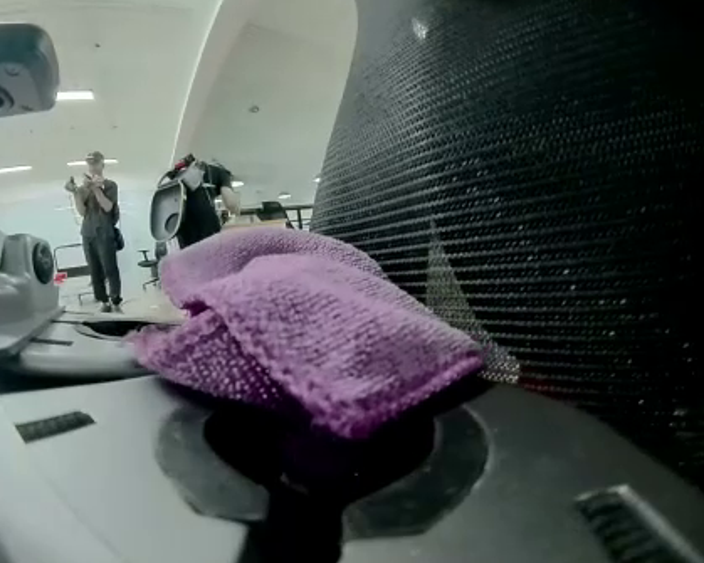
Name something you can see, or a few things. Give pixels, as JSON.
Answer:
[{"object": "cloth", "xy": [303, 333]}]

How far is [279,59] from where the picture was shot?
101.82 inches

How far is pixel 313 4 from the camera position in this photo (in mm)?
1828

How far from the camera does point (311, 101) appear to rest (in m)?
3.612

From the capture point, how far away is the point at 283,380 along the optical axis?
0.240 ft

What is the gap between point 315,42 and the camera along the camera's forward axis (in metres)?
2.435

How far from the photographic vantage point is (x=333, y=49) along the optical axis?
2.620 m

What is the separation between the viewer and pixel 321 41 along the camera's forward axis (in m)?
2.430

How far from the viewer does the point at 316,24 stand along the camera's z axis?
2138mm
